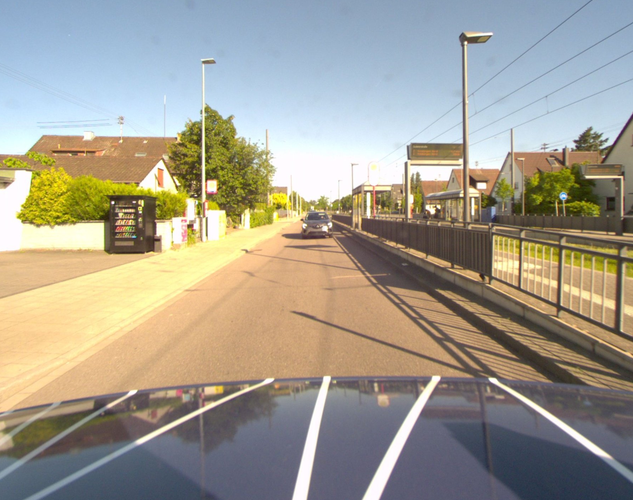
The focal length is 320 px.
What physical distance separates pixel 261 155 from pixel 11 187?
50.2ft

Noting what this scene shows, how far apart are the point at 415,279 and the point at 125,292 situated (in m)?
6.23

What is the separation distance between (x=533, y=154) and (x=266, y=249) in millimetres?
45760

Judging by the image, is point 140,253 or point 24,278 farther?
point 140,253

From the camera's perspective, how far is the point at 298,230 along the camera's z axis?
28.2 meters

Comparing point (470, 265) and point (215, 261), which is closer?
point (470, 265)

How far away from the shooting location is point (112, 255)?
10966 millimetres

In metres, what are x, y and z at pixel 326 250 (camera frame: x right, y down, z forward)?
(0.46, 0.00, 13.79)

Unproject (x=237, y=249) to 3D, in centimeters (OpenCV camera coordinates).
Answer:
(-344, -8, 1437)

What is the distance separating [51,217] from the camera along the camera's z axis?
38.0 ft

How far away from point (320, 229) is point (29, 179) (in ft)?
41.0

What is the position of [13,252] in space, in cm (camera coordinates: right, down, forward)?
(-1055, 2, 1172)

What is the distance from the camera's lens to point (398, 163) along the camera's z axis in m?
36.0

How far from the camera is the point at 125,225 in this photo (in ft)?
59.0

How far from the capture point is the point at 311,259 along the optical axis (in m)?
11.7

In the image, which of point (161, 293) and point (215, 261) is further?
point (215, 261)

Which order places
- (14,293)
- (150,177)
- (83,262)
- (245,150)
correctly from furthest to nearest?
(245,150) → (150,177) → (83,262) → (14,293)

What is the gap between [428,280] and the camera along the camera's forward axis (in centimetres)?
716

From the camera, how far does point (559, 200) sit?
26241 mm

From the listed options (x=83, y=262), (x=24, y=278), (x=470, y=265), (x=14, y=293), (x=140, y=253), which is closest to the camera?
(x=470, y=265)

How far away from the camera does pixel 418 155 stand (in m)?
9.37

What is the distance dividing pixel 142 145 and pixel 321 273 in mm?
37032

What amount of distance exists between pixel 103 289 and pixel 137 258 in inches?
169
